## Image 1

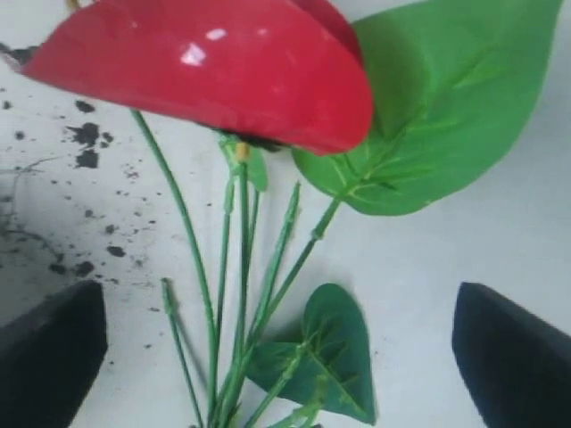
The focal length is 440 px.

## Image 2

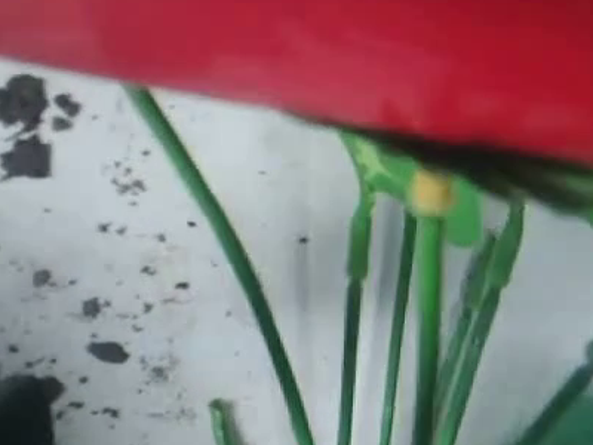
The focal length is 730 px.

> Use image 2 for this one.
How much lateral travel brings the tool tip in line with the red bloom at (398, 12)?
3 mm to the right
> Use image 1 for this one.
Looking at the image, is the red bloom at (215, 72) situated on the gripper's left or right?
Left
